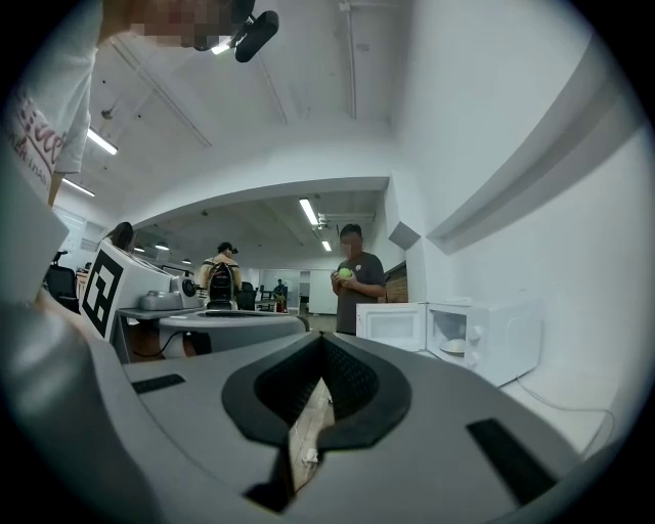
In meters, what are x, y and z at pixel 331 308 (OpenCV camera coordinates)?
(0.148, 1.584, 4.698)

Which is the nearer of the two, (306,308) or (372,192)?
(372,192)

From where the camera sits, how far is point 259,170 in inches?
62.90

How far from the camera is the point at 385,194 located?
1.558 m

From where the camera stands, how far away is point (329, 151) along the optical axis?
4.990ft

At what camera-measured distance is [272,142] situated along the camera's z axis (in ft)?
5.560

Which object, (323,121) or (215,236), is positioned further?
(215,236)

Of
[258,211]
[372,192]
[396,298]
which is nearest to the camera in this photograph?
[396,298]

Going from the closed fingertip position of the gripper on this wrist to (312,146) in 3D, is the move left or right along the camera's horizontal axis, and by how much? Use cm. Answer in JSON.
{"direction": "left", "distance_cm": 15.2}

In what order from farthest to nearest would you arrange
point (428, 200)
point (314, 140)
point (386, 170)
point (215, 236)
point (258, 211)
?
point (215, 236), point (258, 211), point (314, 140), point (386, 170), point (428, 200)

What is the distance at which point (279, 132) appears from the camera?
68.12 inches

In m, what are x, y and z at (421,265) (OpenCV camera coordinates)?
(0.739, 0.059, 1.093)

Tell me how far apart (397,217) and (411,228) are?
16.1 cm

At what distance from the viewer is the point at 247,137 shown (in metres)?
1.826

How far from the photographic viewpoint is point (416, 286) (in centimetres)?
118.0

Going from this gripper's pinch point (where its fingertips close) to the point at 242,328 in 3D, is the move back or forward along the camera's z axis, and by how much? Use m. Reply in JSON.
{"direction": "back", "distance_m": 0.023}

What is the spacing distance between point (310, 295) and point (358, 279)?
3.850 m

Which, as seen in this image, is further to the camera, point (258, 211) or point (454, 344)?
point (258, 211)

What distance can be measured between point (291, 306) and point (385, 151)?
4.590 meters

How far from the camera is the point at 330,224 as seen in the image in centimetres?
406.8

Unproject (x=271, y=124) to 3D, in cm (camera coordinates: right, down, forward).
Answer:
(-81.5, -200.1, 181.0)

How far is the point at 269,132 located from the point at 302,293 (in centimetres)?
424.5

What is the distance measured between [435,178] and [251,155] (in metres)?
2.090

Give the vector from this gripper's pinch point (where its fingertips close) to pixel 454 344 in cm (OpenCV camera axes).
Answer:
(54.3, 30.8, 37.8)

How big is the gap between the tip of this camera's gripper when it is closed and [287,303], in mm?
4957

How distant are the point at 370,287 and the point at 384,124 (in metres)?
2.015

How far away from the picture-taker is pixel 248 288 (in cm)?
258.1
